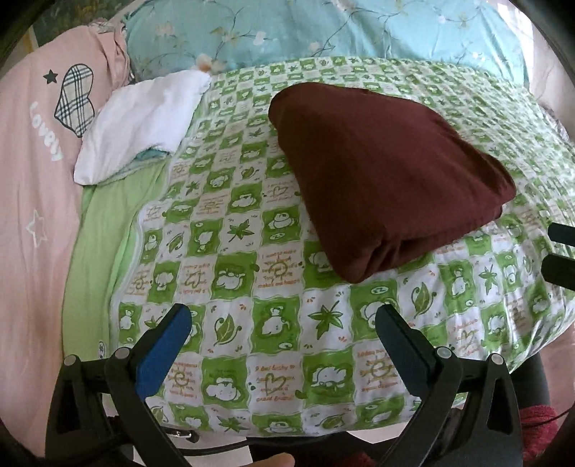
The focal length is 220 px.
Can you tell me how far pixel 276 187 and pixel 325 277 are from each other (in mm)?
125

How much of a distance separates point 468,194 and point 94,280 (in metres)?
0.45

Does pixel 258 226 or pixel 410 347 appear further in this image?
pixel 258 226

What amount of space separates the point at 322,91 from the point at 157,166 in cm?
30.4

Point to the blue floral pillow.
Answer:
(323, 28)

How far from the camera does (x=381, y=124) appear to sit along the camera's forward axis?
0.574 ft

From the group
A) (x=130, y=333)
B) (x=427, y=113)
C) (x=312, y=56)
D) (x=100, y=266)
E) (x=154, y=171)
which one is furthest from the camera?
(x=312, y=56)

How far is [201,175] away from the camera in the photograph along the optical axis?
11.67 inches

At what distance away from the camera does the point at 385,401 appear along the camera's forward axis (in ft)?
0.40

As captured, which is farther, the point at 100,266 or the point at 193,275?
the point at 100,266

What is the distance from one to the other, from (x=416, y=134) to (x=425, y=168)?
0.162 feet

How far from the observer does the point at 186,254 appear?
0.721 ft

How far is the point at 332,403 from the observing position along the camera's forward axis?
0.13 metres

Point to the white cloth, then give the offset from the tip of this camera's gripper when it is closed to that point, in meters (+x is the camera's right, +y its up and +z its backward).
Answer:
[143, 125], offset (-0.291, 0.276, -0.219)

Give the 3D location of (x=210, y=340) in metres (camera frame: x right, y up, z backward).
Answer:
(-0.061, -0.083, -0.167)

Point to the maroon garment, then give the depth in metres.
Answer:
(388, 176), 0.148 metres

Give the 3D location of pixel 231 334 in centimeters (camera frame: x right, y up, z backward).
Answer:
(-4.2, -7.6, -16.7)

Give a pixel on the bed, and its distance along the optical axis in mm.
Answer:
(272, 323), 167 mm

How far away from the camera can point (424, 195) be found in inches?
5.60

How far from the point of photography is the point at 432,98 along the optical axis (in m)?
0.34

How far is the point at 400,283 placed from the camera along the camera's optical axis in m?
0.16
